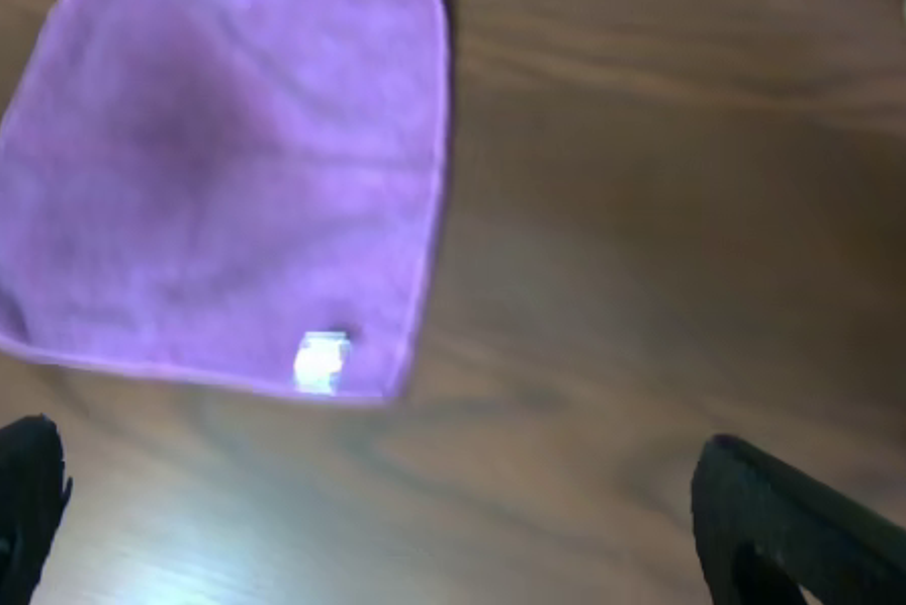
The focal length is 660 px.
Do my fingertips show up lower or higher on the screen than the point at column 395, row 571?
higher
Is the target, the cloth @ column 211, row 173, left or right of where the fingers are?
left
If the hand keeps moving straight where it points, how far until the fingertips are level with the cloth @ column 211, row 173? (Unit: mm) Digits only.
313
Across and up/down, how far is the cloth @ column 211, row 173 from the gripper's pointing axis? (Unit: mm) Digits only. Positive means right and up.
-104, -59
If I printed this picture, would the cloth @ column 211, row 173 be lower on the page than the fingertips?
no
